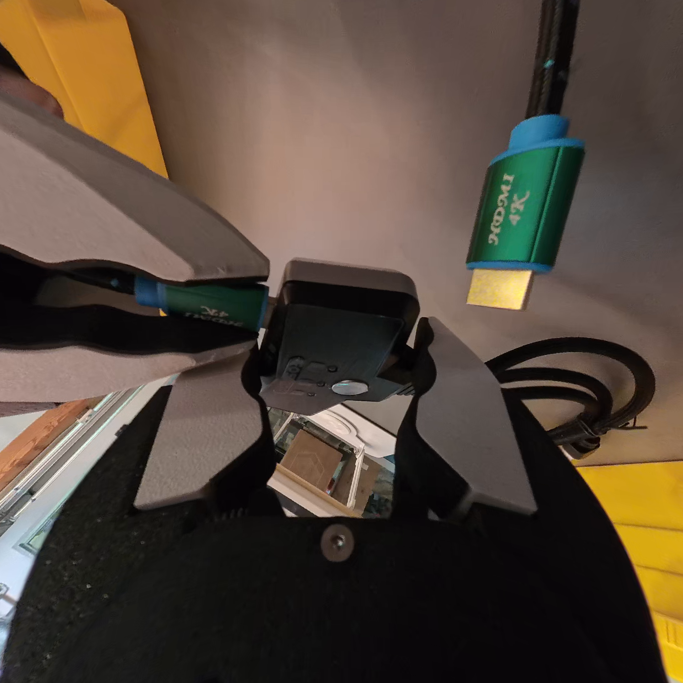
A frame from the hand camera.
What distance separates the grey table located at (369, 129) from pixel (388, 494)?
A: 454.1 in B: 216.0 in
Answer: B: 216.0 in
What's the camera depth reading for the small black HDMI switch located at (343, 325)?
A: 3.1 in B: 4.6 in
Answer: A: 3.1 in
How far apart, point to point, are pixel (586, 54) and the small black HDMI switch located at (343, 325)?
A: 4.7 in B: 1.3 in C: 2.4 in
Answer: A: 4.7 in
